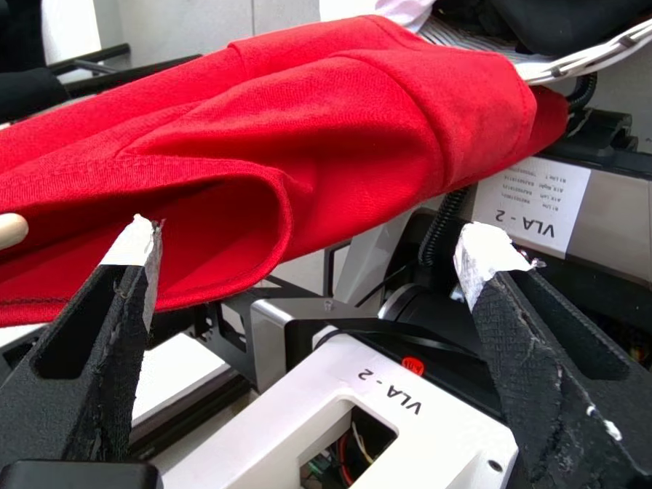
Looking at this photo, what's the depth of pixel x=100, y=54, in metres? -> 1.340 metres
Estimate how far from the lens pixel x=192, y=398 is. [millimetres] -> 1275 millimetres
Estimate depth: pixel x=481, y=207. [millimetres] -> 542 millimetres
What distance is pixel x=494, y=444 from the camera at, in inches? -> 14.2 inches
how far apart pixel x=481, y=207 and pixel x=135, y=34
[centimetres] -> 123.6 centimetres
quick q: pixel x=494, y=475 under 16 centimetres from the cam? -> nope
